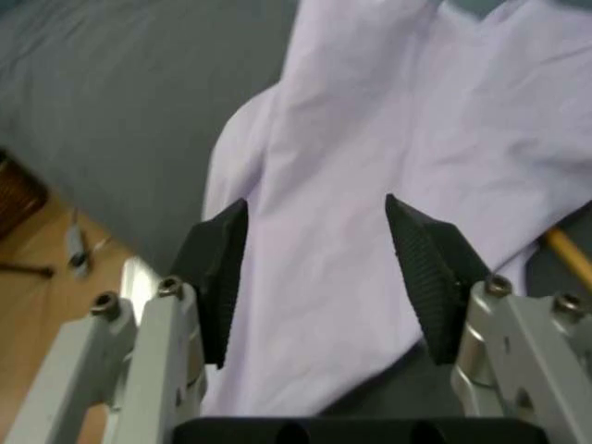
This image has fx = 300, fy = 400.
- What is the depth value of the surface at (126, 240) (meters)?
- 0.458 m
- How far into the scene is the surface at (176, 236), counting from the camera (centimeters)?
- 43.6 cm
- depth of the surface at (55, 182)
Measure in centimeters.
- 58.9 cm
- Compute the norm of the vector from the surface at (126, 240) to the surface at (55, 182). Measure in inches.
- 10.4 in
